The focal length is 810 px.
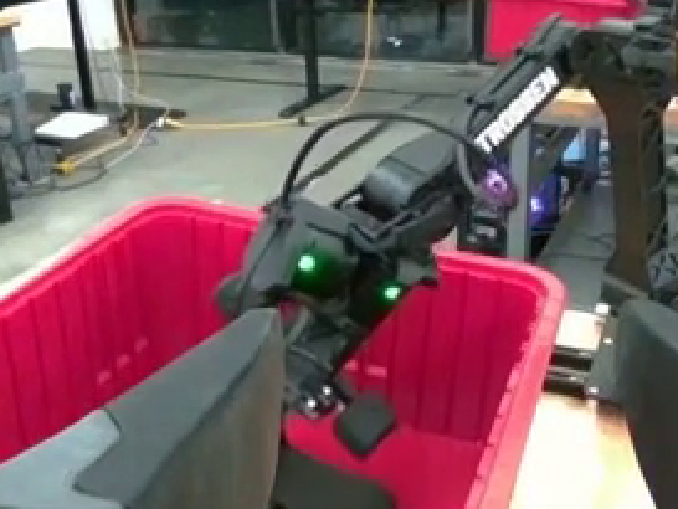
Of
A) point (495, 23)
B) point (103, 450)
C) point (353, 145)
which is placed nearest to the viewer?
point (103, 450)

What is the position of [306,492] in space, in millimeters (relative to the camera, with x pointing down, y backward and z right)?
(210, -729, -27)

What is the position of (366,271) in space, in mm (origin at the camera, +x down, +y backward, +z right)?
(13, -623, 22)

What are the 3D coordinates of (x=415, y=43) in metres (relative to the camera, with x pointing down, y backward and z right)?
(-1.396, -5.224, 0.511)

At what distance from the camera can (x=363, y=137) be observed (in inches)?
152.79

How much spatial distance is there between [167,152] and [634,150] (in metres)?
3.892

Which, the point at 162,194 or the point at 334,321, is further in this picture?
the point at 162,194

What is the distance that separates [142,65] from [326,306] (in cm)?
576.0

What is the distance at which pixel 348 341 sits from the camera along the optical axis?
2.104 feet

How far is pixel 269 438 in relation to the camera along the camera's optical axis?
0.323 feet

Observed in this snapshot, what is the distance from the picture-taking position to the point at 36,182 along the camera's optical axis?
4.022m

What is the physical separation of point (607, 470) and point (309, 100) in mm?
4314

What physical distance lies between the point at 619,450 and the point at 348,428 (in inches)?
12.93

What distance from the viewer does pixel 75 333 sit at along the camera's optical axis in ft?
2.494

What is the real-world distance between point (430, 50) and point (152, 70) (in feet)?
6.893

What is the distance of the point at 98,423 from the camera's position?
0.075m

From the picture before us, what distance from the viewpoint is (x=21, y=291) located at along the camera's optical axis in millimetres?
689

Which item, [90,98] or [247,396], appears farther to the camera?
[90,98]

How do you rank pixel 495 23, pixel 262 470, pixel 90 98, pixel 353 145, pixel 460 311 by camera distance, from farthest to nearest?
pixel 90 98 → pixel 353 145 → pixel 495 23 → pixel 460 311 → pixel 262 470

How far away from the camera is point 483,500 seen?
19.01 inches

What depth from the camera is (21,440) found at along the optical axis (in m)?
0.717

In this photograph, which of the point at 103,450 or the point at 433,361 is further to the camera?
the point at 433,361

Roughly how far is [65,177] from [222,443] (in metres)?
4.327
